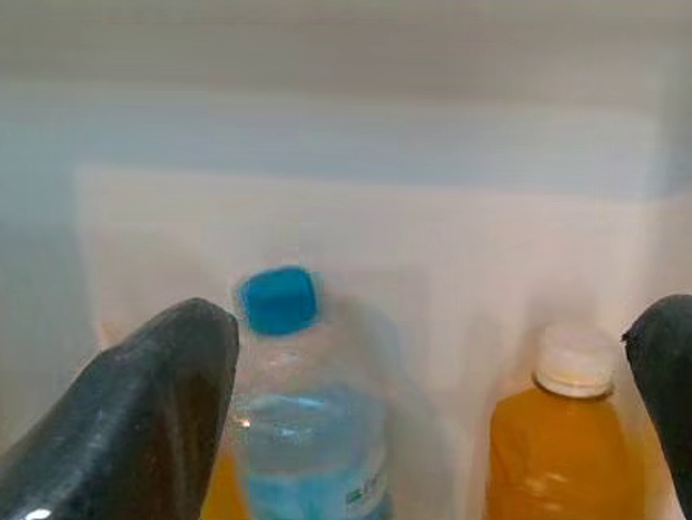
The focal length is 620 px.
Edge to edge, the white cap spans 2.7 centimeters.
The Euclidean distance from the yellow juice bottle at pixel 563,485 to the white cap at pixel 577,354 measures 4.8 centimeters.
